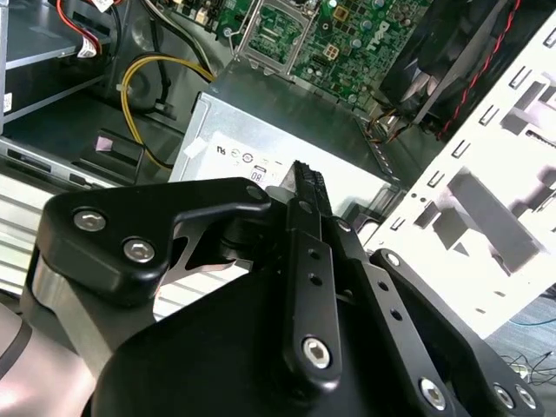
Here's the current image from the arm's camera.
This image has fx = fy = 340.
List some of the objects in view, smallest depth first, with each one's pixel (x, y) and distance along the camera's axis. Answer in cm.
yellow cable: [133, 69], 27.3 cm
green motherboard: [348, 48], 30.8 cm

